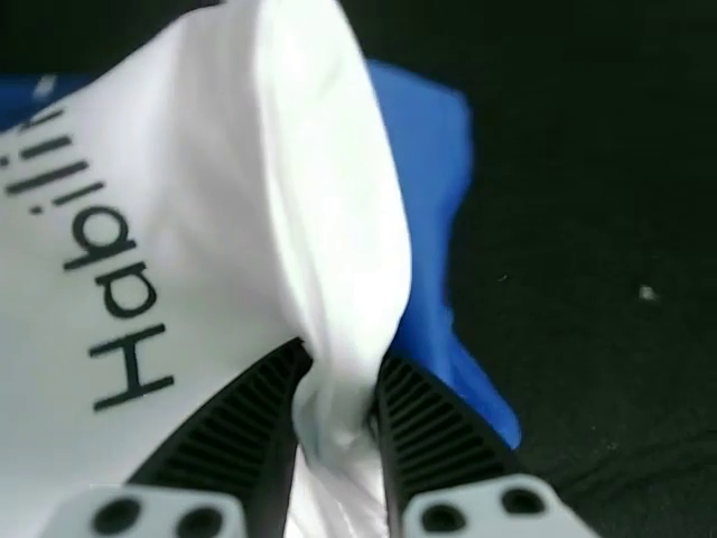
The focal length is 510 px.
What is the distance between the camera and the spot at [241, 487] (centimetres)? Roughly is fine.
approximately 8 cm
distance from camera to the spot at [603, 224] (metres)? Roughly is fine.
approximately 0.23 m
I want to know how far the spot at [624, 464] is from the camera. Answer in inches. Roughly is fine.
approximately 8 in
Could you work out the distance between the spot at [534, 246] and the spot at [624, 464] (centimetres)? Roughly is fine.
approximately 10 cm
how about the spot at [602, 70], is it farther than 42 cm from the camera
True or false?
false
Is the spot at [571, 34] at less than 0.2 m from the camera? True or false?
false
